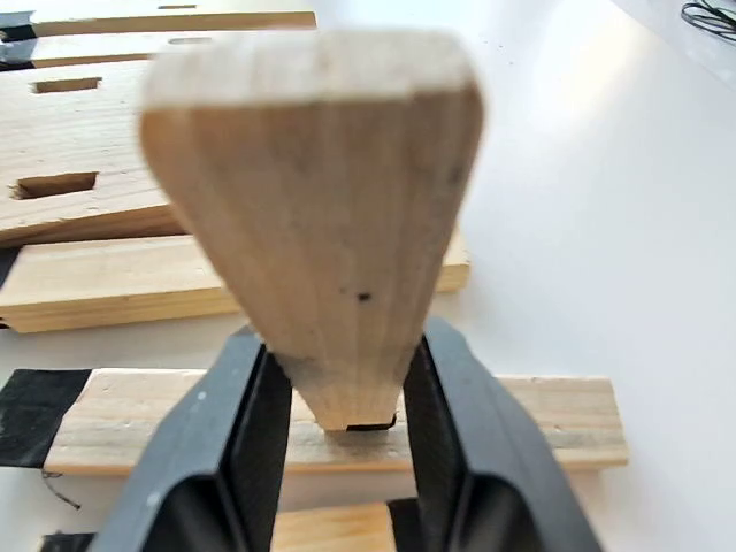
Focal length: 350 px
The additional distance from the camera to point (598, 388), beyond point (259, 112), is 9.9 centimeters.
A straight line from point (33, 482) to point (144, 202) would be 10.9 centimeters long.
Between point (598, 388) and point (611, 442), the distance is 1.9 centimeters.
Of the two, point (33, 482) and point (144, 202), the one nearest the camera is point (33, 482).
The estimated distance from point (259, 112) to point (420, 156) is 1.5 centimeters.
Point (465, 392) appears at a camera distance of 6.2 centimeters.
Of point (420, 156) and point (611, 442), the one in front from the camera's view is point (420, 156).
